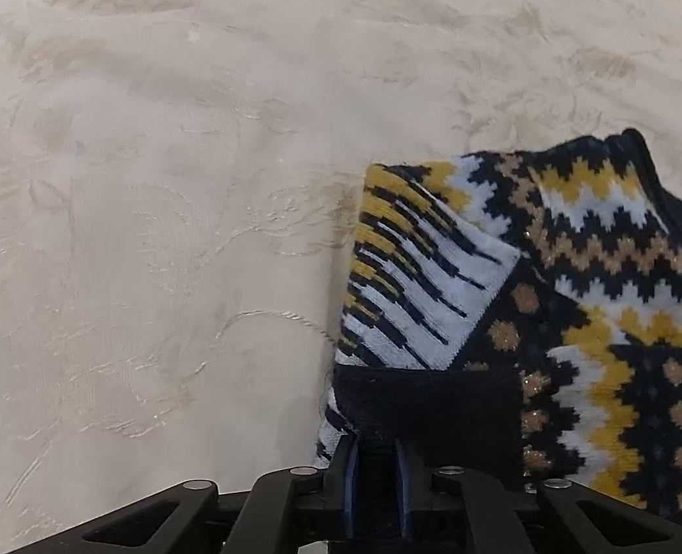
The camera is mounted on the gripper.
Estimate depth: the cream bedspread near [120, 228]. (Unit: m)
Estimated at 0.21 meters.
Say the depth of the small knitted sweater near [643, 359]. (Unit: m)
Roughly 0.17 meters.
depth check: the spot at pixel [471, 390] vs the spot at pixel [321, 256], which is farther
It would be the spot at pixel [321, 256].
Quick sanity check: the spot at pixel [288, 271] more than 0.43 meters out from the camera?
No.
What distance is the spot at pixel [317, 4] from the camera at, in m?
I'd estimate 0.32 meters.
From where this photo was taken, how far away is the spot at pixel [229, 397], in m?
0.17 meters.
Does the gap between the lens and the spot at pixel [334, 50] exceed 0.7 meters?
No.
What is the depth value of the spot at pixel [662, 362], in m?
The depth is 0.17 meters.
